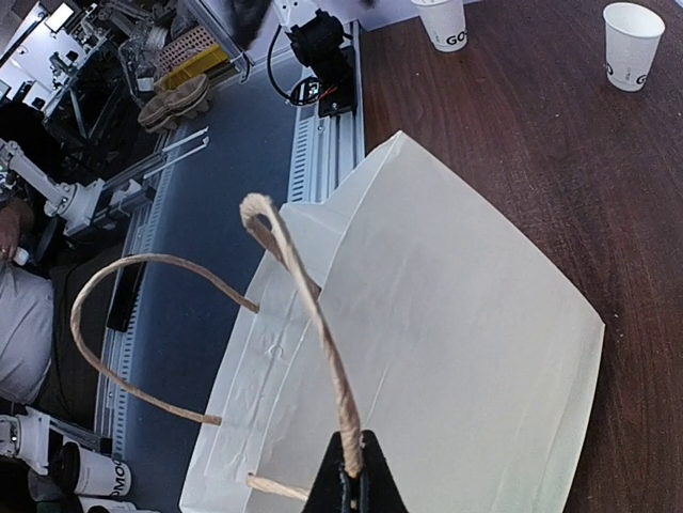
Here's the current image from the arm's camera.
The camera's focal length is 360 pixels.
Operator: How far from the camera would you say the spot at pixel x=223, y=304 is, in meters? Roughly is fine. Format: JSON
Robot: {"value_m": 0.52}
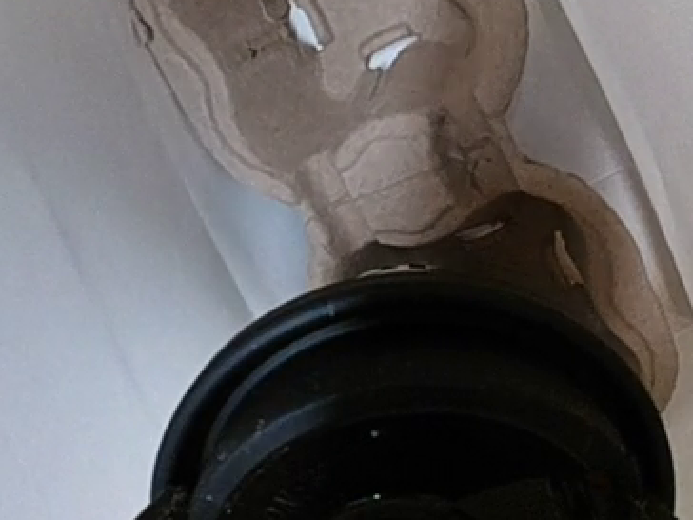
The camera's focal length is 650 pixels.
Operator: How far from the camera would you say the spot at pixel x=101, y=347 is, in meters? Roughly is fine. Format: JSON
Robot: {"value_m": 0.20}
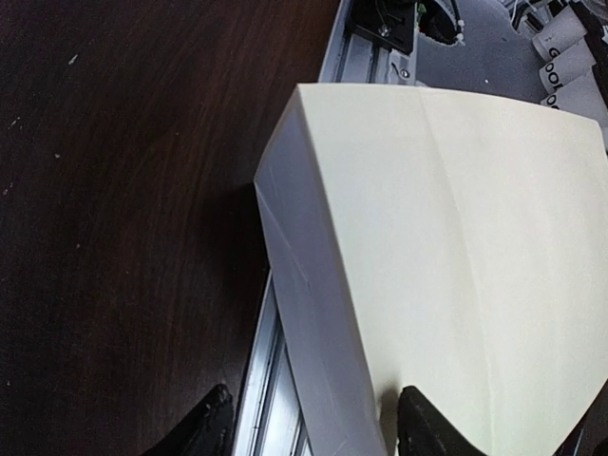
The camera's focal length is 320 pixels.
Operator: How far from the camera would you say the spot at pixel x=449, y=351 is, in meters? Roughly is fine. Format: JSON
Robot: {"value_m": 0.10}
